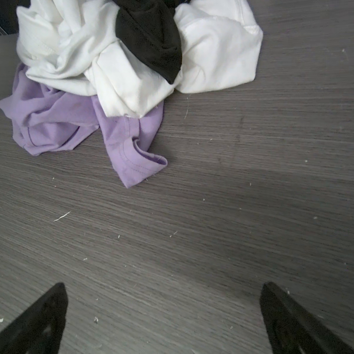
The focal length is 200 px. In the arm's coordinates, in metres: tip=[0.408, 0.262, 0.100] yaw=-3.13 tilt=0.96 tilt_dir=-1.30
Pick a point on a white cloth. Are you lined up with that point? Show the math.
White cloth: pixel (110, 61)
Where the gripper would land, going straight down: (198, 286)
Error right in the picture ≈ -0.056 m
Error up in the picture ≈ 0.181 m
Picture right, in the arm's axes = (cos(yaw), sin(yaw)) = (cos(-3.13), sin(-3.13)) = (-1.000, -0.012)
Picture up, in the arm's axes = (-sin(yaw), cos(yaw)) = (0.012, -1.000)
Move = error right · picture right + error up · picture up = -0.056 · (-1.000, -0.012) + 0.181 · (0.012, -1.000) = (0.058, -0.180) m
New position = tip + move = (0.408, 0.262) + (0.058, -0.180) = (0.466, 0.082) m
Distance to move = √(0.058² + (-0.180)²) = 0.189 m
Lined up (within 0.02 m)? 0.189 ≥ 0.02, so no
